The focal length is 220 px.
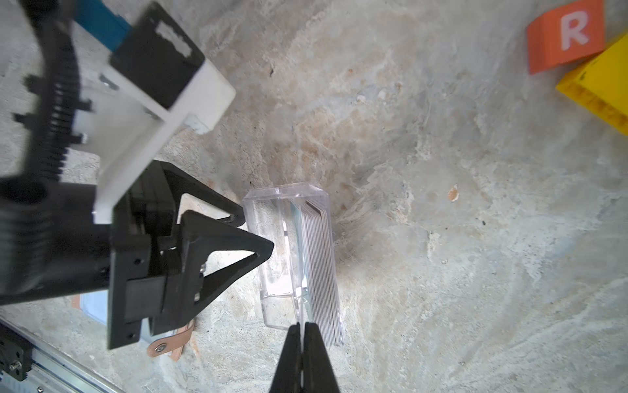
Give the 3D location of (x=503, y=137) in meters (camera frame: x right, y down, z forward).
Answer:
(0.149, -0.052, 0.163)

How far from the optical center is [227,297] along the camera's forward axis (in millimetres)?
246

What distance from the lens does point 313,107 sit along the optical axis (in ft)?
0.614

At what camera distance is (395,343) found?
0.705 feet

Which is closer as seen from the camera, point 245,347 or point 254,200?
point 254,200

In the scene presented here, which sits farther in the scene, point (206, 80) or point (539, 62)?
point (539, 62)

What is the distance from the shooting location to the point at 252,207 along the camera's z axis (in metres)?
0.215

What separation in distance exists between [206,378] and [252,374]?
6.8cm

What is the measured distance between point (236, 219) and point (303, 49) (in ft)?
0.479

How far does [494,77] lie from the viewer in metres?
0.157

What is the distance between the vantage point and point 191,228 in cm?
12.4

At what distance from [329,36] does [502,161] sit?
161mm

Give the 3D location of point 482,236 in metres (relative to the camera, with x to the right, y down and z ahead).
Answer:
(0.147, 0.019, 0.180)

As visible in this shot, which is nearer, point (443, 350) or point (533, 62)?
point (533, 62)

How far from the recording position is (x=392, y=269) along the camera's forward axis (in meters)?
0.201

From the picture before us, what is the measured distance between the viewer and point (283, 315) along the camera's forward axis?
0.232 meters

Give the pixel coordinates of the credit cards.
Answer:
(321, 269)

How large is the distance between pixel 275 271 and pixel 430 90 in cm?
19.8
